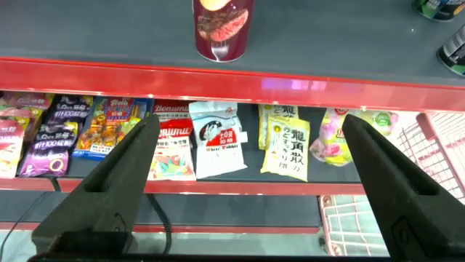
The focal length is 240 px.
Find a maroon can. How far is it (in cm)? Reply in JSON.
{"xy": [221, 26], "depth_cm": 25.0}
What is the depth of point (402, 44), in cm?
35.1
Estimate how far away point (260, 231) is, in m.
0.996
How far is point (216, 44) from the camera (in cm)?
27.1
